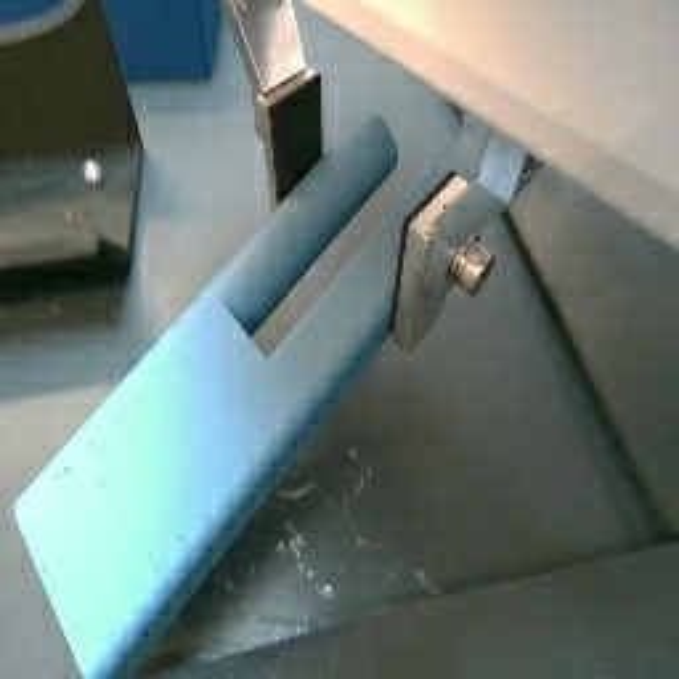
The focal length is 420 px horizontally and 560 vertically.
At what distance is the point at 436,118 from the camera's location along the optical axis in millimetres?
283

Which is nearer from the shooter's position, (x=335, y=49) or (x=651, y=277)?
(x=651, y=277)

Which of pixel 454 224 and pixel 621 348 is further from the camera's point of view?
pixel 621 348

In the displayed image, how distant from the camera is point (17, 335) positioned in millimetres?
193

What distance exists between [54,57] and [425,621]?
0.862ft

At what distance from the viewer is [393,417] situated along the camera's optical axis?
177mm

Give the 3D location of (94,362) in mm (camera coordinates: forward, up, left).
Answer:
(187, -8, 108)

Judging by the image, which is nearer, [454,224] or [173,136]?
[454,224]

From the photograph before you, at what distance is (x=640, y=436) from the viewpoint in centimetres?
16.1

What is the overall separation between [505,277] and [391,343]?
7.1cm

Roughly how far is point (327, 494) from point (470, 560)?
5.6 cm

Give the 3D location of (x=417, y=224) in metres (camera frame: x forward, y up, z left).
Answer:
(0.112, 0.023, -0.023)

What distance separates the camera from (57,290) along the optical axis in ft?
0.675

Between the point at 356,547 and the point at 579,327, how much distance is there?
0.126 m

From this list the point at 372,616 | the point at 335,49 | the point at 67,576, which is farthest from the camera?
the point at 335,49

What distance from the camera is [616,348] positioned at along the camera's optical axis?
0.571ft

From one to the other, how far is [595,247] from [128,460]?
0.663 feet

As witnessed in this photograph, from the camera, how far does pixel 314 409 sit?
0.128 meters

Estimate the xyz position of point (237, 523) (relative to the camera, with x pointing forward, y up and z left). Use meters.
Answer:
(0.119, -0.040, 0.027)

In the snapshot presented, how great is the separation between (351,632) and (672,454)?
128mm

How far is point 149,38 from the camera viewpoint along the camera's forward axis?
27.9 centimetres

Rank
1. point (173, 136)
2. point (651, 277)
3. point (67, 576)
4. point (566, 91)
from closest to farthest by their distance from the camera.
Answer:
point (566, 91), point (67, 576), point (651, 277), point (173, 136)

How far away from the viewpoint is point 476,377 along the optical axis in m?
0.187
